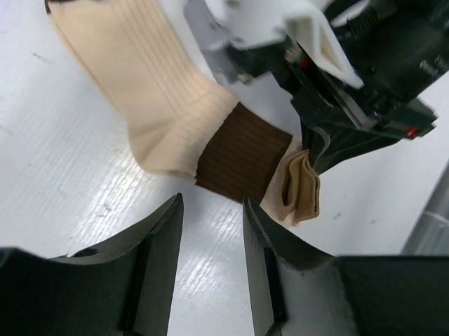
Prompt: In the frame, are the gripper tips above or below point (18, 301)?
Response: above

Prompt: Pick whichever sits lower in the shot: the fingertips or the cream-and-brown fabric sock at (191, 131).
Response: the fingertips

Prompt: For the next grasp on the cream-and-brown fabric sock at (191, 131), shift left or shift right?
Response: left

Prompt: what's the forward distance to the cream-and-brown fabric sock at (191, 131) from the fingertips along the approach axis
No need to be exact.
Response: 9 centimeters

